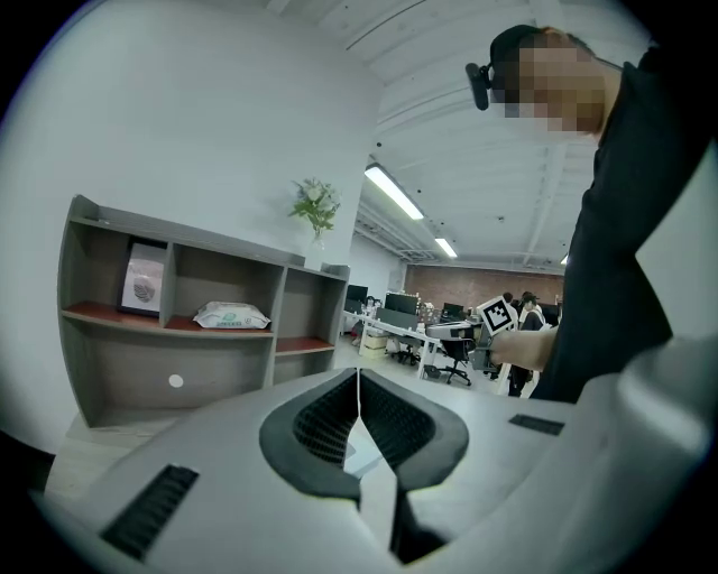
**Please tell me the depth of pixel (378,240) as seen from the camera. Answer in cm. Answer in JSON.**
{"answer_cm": 446.8}

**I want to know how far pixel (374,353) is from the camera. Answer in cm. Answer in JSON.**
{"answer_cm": 312.5}

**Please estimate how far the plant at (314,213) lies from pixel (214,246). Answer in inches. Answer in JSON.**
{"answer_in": 12.6}

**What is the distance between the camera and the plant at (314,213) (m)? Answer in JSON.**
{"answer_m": 0.535}

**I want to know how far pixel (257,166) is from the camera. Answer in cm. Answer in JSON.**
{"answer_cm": 46.8}

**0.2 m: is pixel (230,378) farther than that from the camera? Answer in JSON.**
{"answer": true}

